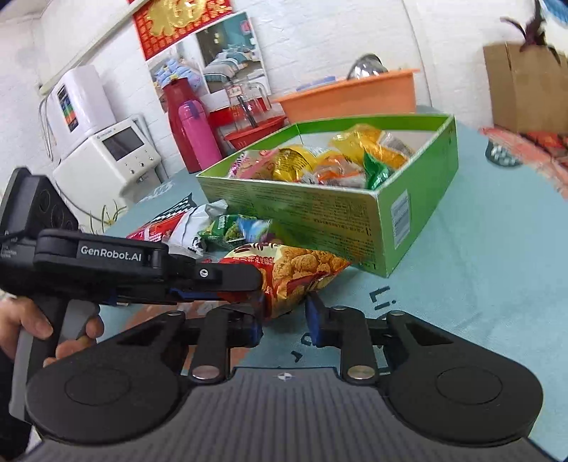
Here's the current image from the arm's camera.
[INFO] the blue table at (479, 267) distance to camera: 15 cm
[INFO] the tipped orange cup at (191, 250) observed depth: Not in view
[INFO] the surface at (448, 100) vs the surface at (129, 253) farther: The surface at (448, 100)
